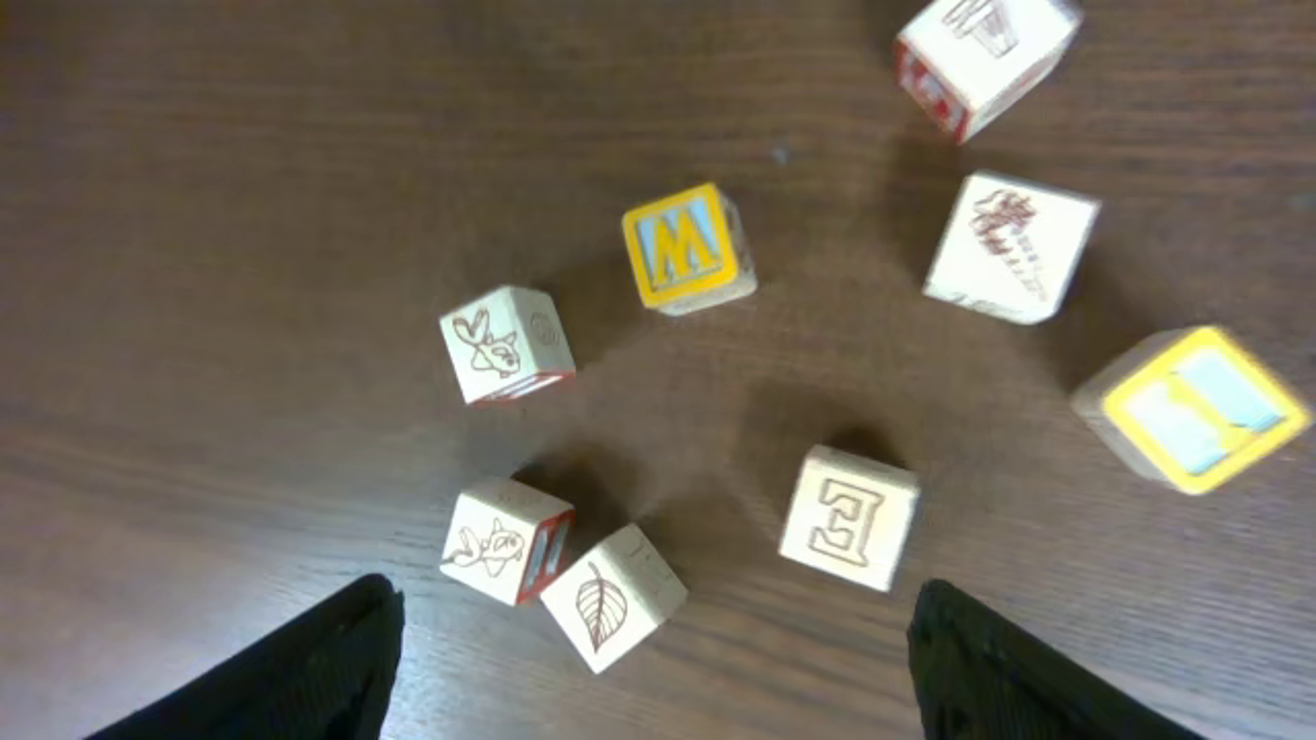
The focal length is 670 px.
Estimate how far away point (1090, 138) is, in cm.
19.3
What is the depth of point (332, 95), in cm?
28.4
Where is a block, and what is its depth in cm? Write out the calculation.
Location: (848, 512)
Edge pixels: (792, 497), (907, 536)
Apparent size = sqrt((907 - 792)^2 + (536 - 497)^2) = 121 px
Actual size: about 3.2 cm
Distance from the camera = focal length * actual size / apparent size = 670 * 3.2 / 121 = 17.7 cm
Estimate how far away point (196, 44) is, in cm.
31.0
